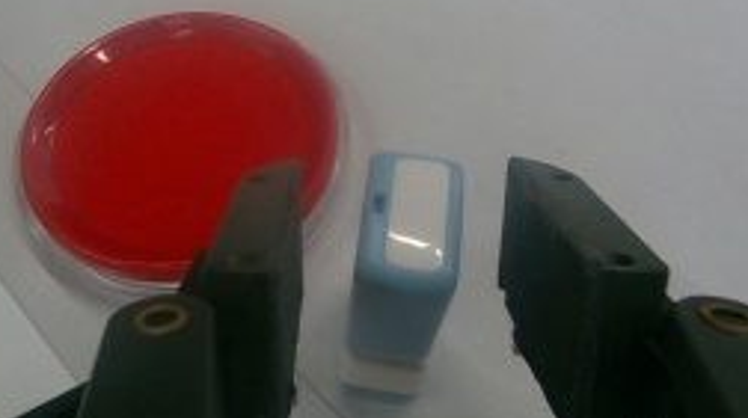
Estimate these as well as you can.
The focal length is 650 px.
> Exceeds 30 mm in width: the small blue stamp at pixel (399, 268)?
nope
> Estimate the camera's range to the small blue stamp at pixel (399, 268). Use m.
0.089 m
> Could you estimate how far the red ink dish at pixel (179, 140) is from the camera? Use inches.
6.1 in
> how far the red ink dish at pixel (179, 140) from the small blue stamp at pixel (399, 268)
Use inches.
3.3 in
